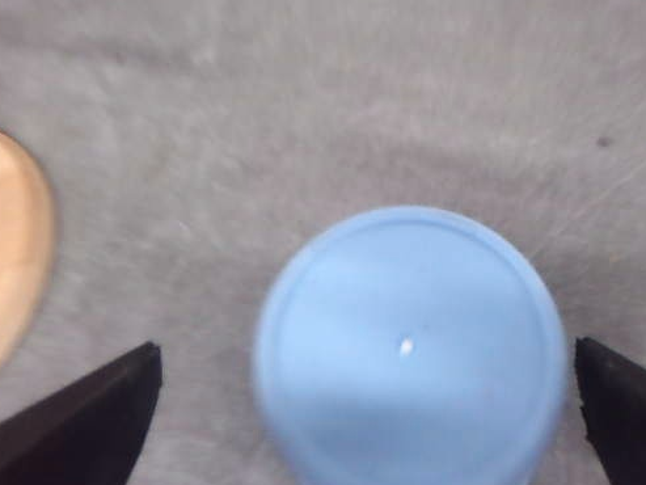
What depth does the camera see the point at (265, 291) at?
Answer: ~23.3 cm
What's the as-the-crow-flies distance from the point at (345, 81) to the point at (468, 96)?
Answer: ~5.6 cm
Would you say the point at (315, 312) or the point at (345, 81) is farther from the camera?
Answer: the point at (345, 81)
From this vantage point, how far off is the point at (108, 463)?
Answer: ~9.6 cm
